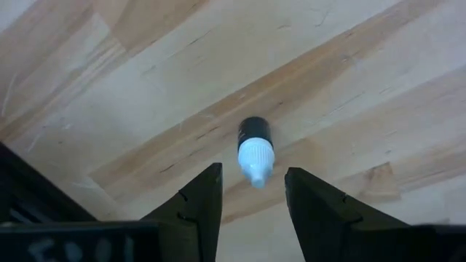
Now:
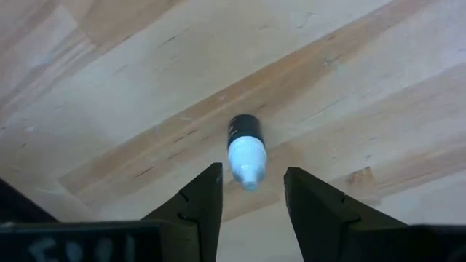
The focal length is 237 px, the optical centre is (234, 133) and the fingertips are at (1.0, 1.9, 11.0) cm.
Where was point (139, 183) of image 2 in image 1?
[163, 178]
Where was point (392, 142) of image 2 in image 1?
[413, 137]
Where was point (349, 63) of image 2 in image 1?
[368, 59]
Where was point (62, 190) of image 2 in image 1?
[93, 184]
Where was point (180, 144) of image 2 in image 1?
[202, 141]
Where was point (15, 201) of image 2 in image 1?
[53, 194]
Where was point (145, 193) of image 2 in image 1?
[168, 188]
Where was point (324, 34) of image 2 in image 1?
[342, 31]
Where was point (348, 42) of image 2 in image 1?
[366, 38]
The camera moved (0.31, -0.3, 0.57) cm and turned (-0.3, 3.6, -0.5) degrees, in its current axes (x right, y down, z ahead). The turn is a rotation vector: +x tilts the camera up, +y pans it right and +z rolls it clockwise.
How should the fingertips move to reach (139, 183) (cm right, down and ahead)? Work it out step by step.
Match in image 1: (163, 178)
Lens distortion: small
Without the rotation = (163, 178) rotated by (0.3, -3.6, 0.5) degrees = (146, 177)
Shift in x = 146 - 139 = 7 px, too small to triangulate
Depth: about 15.5 cm
Right of the camera = (x - centre x) * depth / focal length = (139 - 234) * 15.5 / 237 = -6.2 cm
Down from the camera = (y - centre y) * depth / focal length = (183 - 133) * 15.5 / 237 = 3.3 cm
Offset = (right, down, depth) - fingertips = (-6.2, 3.3, 15.5) - (1.0, 1.9, 11.0) = (-7.2, 1.4, 4.5) cm
Between the fingers? no
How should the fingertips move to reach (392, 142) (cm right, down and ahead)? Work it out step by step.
Match in image 1: (413, 137)
Lens distortion: small
Without the rotation = (413, 137) rotated by (0.3, -3.6, 0.5) degrees = (391, 137)
Shift in y = 137 - 142 = -5 px, too small to triangulate
Depth: about 14.2 cm
Right of the camera = (x - centre x) * depth / focal length = (392 - 234) * 14.2 / 237 = 9.5 cm
Down from the camera = (y - centre y) * depth / focal length = (142 - 133) * 14.2 / 237 = 0.5 cm
Offset = (right, down, depth) - fingertips = (9.5, 0.5, 14.2) - (1.0, 1.9, 11.0) = (8.5, -1.4, 3.2) cm
Between the fingers? no
